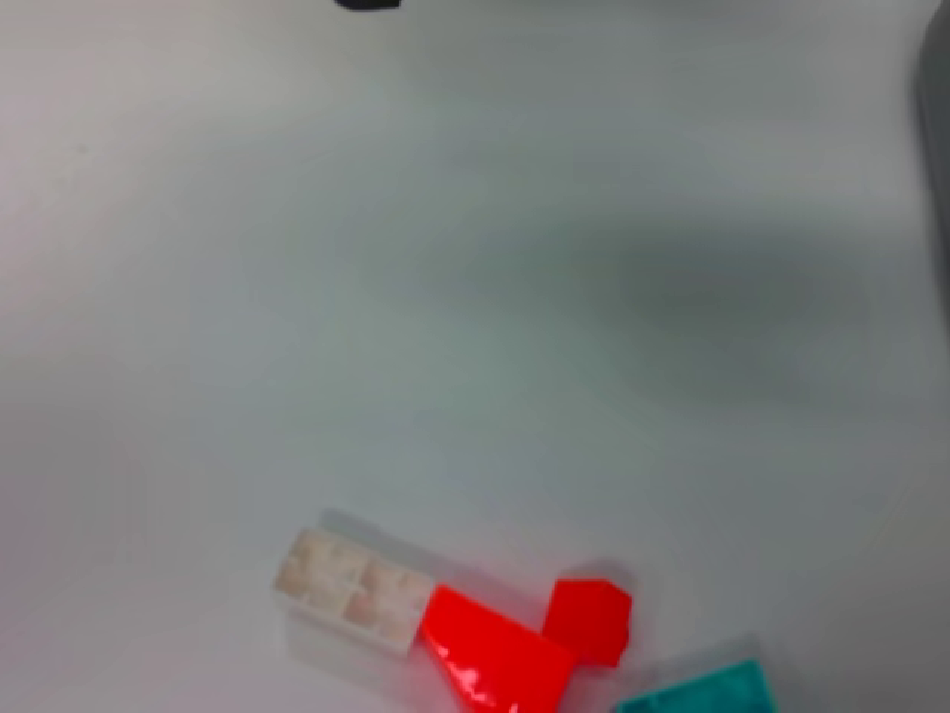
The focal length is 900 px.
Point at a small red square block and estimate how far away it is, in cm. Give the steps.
Location: (588, 609)
Endpoints: (546, 617), (629, 625)
Apparent span = √((629 − 546)² + (625 − 617)²) = 83 px
Actual span ≈ 1.7 cm
Depth = focal length × actual span ÷ apparent span = 900 × 1.7 ÷ 83 = 18.4 cm
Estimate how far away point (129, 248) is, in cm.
23.1
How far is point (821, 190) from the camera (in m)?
0.255
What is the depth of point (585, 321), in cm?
23.0
